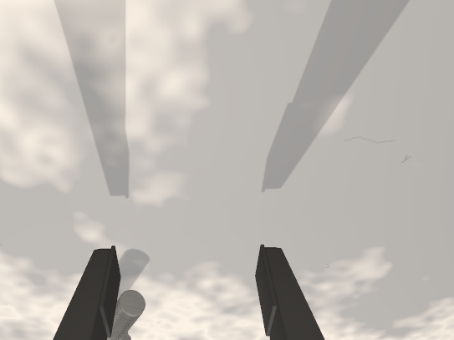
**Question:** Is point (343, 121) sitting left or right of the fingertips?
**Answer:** right

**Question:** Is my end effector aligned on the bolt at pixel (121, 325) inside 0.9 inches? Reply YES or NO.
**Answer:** NO

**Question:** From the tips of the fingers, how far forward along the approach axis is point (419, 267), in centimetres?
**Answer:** 2 centimetres

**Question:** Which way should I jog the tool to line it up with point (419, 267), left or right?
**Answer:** right

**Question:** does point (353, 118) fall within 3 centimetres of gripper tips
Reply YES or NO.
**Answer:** NO

